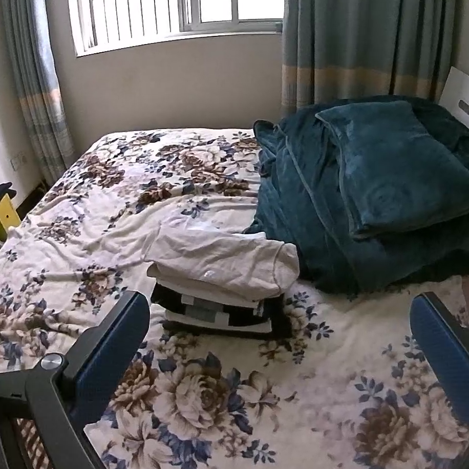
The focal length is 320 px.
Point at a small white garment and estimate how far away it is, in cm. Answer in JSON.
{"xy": [217, 265], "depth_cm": 65.2}
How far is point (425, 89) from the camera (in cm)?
141.2
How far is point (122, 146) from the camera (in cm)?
146.8
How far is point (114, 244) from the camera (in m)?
0.895
